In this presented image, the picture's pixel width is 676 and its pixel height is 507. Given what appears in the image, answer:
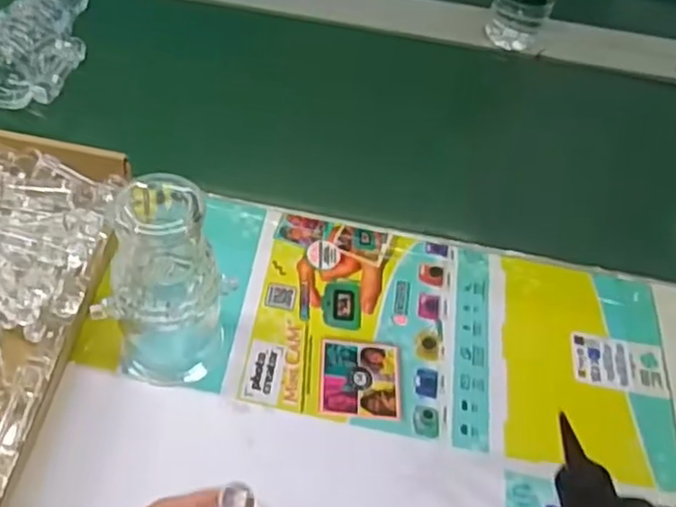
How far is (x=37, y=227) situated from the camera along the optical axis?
1.658 feet

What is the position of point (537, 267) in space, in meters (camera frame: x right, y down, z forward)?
(0.175, 0.012, 0.619)

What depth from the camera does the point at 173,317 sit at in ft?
1.413

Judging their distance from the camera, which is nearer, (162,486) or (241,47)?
(162,486)

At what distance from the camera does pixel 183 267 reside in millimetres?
412

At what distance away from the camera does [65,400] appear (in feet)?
1.581

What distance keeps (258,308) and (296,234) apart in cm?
8.1

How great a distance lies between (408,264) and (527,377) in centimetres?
13.2

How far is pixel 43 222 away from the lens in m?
0.511

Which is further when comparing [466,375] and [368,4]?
[368,4]

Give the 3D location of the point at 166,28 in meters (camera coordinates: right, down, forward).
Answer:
(-0.249, -0.325, 0.933)

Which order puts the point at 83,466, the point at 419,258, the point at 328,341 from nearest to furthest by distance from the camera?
the point at 83,466, the point at 328,341, the point at 419,258

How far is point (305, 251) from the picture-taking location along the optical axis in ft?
1.914

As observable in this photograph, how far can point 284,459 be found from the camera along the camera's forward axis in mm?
481

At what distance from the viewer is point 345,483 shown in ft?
1.546

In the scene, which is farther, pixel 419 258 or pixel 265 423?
pixel 419 258

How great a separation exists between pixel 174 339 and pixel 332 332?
0.429ft

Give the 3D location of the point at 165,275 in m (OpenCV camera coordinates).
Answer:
(-0.109, 0.013, 0.410)

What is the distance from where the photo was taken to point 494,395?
53.7cm

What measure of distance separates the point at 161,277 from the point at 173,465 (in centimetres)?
15.5

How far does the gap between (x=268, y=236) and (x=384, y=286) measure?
11.0 cm

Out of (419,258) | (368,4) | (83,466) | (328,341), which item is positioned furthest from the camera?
(368,4)

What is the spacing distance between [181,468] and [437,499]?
0.591 feet
